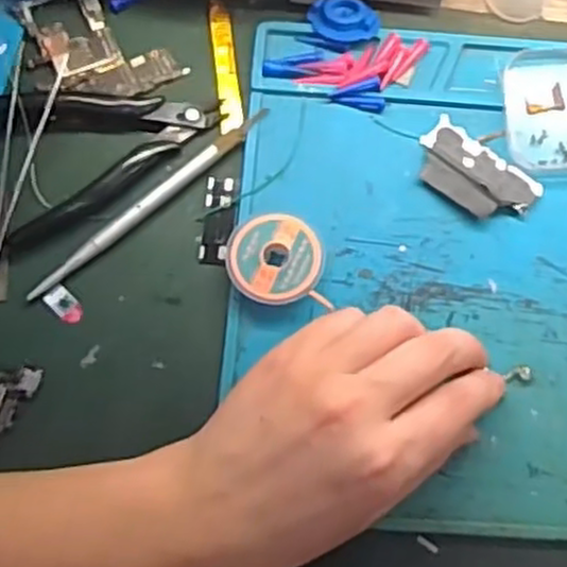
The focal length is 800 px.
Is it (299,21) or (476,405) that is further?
(299,21)

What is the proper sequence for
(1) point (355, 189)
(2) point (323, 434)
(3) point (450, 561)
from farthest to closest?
(1) point (355, 189) > (3) point (450, 561) > (2) point (323, 434)

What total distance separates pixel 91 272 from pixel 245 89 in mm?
120

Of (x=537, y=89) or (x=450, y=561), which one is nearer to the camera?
(x=450, y=561)

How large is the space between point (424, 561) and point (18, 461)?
18.1 centimetres

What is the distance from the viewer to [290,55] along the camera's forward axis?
0.408m

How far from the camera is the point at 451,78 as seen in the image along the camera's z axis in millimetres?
403

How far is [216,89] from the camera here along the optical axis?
40.9 centimetres

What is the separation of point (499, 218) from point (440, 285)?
1.81 inches

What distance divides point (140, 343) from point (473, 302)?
0.159 metres

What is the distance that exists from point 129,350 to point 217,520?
102 mm

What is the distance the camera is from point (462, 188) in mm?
387

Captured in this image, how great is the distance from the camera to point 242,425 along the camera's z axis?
0.324 meters

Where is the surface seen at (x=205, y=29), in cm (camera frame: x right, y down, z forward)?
(-4.1, -13.5, 41.8)

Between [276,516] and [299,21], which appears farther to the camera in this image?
[299,21]

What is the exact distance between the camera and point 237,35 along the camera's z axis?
0.414 m

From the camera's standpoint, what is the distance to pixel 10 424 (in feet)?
1.217

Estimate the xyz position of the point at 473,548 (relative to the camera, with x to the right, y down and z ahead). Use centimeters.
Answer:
(8.4, 11.6, 35.6)

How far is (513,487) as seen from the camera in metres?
0.358

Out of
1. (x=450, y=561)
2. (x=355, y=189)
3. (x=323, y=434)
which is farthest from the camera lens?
(x=355, y=189)

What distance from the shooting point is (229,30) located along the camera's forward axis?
418 mm

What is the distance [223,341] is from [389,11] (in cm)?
19.8

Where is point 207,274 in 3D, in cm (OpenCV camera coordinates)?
(-3.6, -0.5, 38.9)
